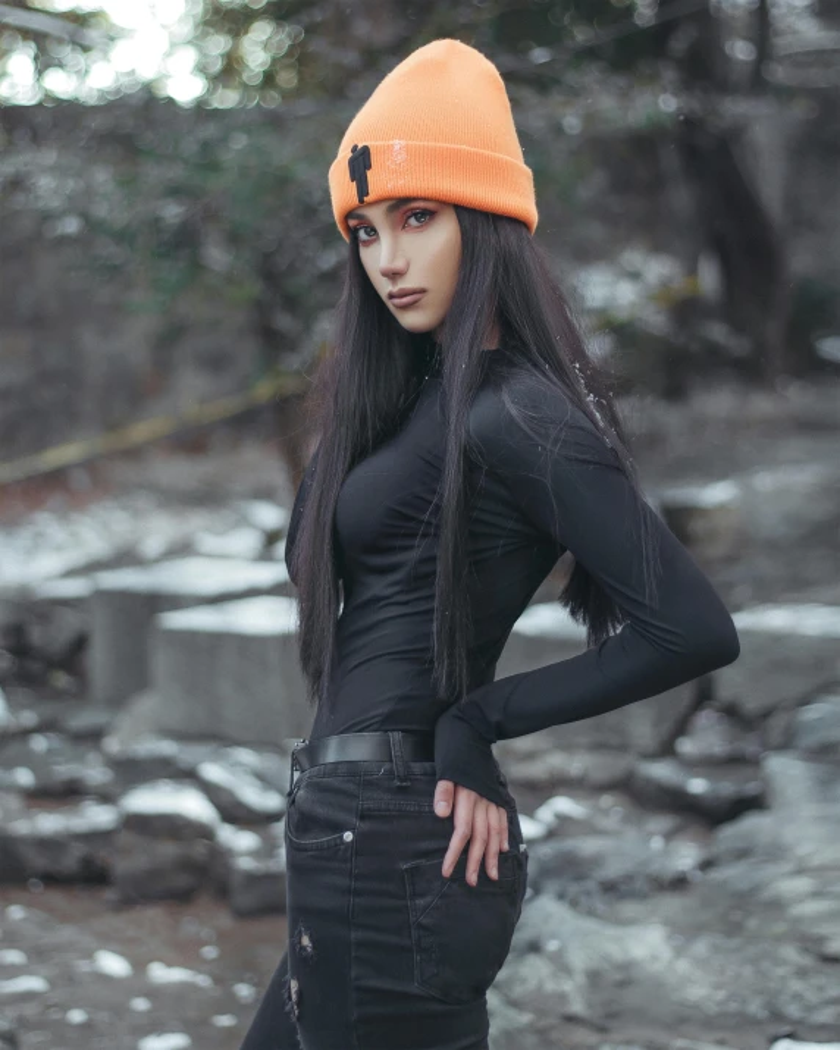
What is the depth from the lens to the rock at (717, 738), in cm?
489.5
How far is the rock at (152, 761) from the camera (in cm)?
528.1
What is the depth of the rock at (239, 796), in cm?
486.7
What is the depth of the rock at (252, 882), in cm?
434.0
